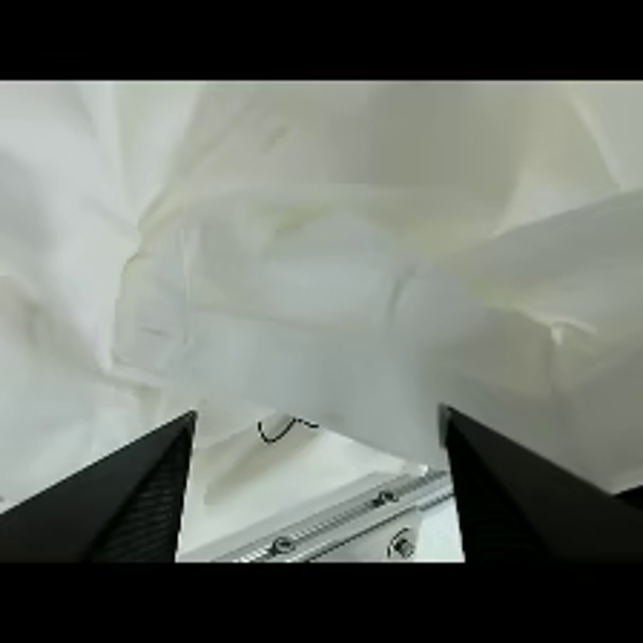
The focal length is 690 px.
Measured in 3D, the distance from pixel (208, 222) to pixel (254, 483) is 0.14 meters.
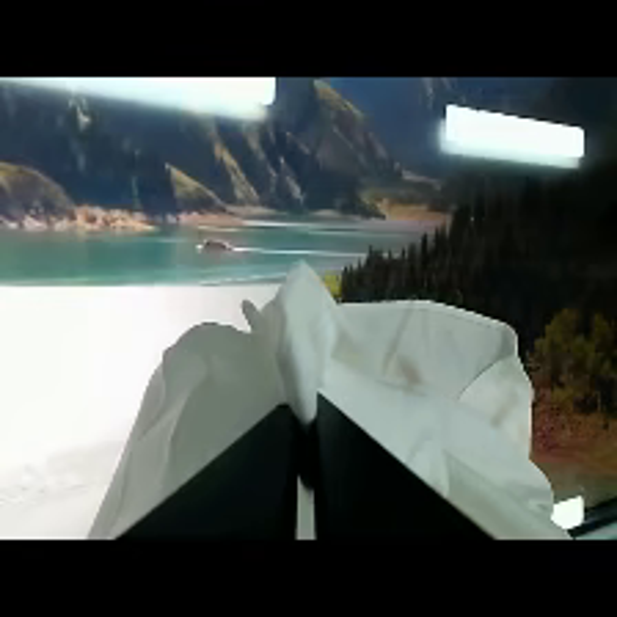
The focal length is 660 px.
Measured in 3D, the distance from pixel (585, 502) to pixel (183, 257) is 0.55 meters.
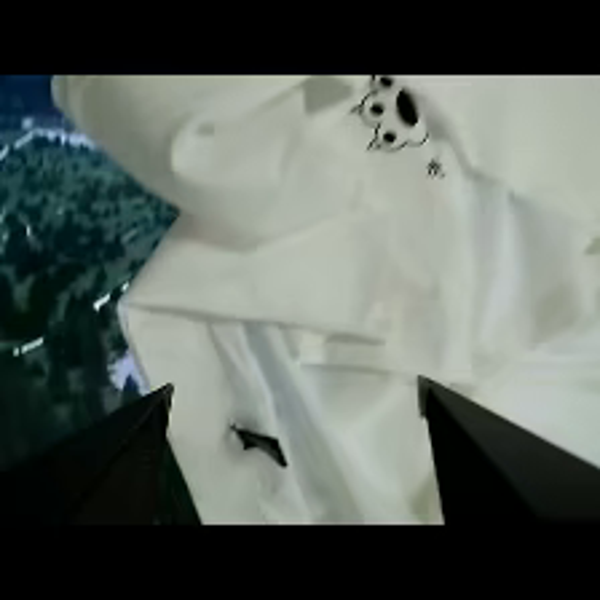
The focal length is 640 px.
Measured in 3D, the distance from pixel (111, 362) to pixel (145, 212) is 0.08 meters.
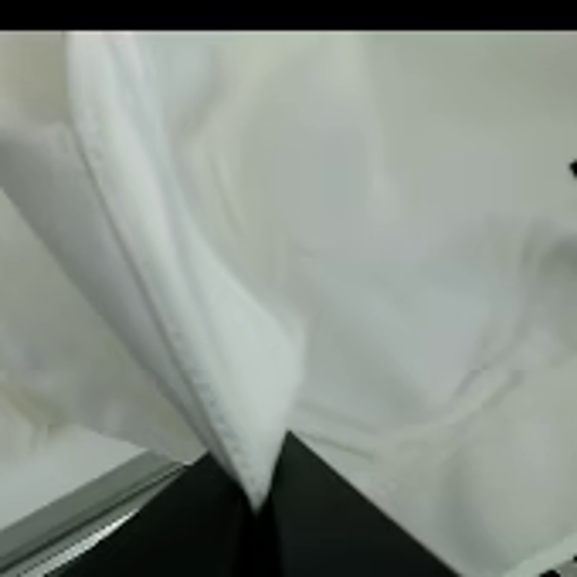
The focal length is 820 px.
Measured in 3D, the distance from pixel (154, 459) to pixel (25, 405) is 0.08 meters.
